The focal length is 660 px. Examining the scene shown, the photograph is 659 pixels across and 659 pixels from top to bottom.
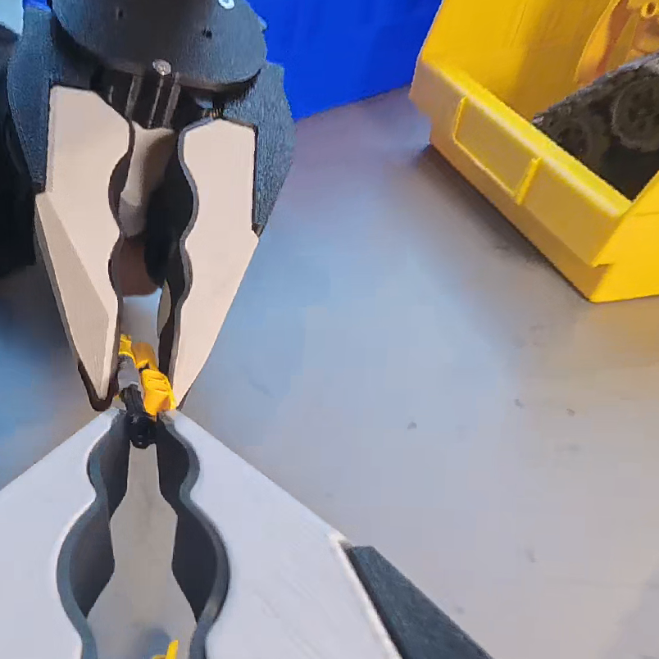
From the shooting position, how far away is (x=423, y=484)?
0.266m

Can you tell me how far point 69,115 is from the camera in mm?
208

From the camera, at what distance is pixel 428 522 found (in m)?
0.252

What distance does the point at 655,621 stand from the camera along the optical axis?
236 mm

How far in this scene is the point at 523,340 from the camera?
35.3 centimetres

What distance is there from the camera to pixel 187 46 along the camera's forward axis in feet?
0.780

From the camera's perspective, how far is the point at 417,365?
0.326m

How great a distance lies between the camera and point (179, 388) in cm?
18.3

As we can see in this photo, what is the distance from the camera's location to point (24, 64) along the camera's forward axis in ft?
0.694
